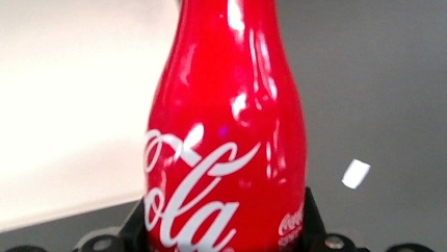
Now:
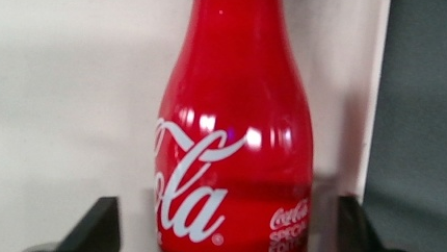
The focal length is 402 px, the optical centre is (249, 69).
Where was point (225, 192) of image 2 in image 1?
moved
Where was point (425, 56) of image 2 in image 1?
hidden
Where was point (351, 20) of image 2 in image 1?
[171, 11]
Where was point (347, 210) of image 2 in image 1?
on the gripper
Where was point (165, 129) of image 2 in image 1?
moved
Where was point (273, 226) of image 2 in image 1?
moved
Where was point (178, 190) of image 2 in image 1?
moved
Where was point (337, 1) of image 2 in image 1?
[163, 6]
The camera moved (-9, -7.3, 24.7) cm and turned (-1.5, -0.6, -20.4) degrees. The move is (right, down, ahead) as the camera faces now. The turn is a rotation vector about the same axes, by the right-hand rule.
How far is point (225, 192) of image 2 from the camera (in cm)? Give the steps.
In image 1: it moved, so can't triangulate
Depth: about 11.8 cm
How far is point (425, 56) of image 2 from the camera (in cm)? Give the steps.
In image 1: hidden, so can't triangulate
Depth: about 16.3 cm
